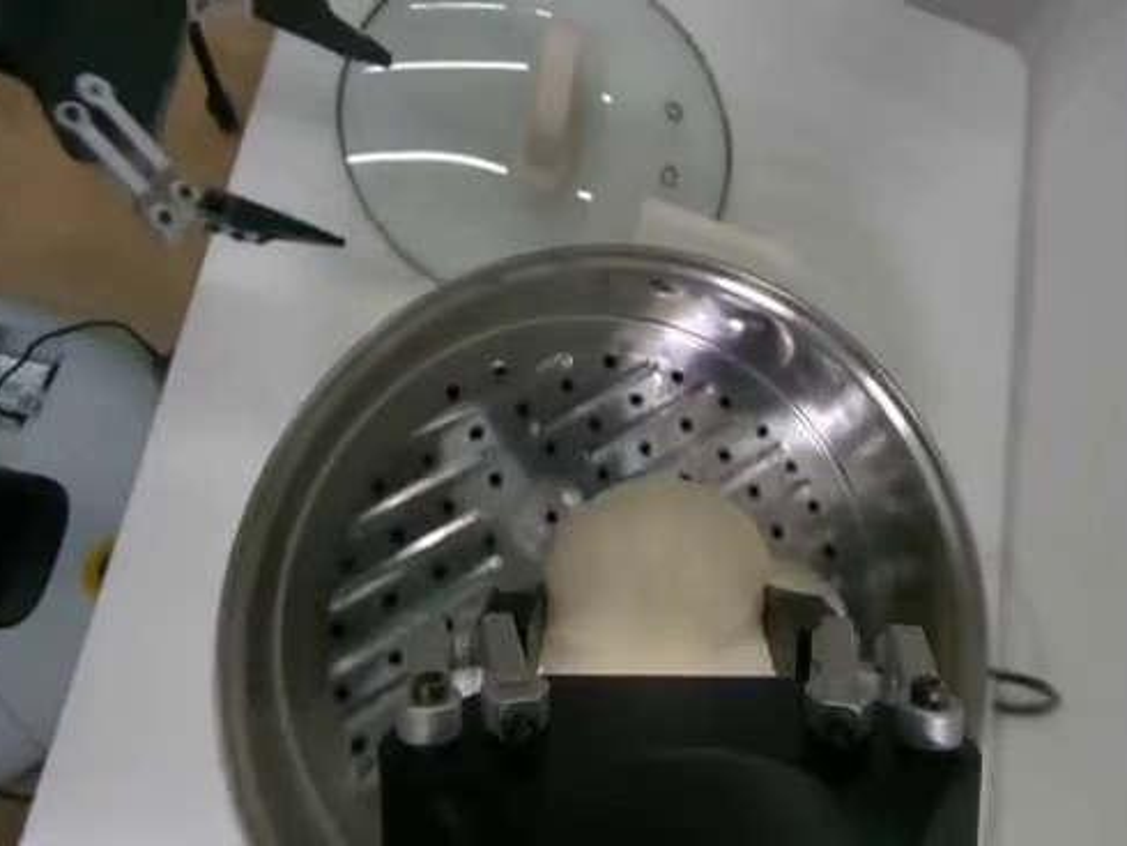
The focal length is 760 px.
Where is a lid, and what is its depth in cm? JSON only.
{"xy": [541, 116], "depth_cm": 47.0}
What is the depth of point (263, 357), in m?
0.48
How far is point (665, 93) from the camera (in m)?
0.57
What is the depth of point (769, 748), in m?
0.14
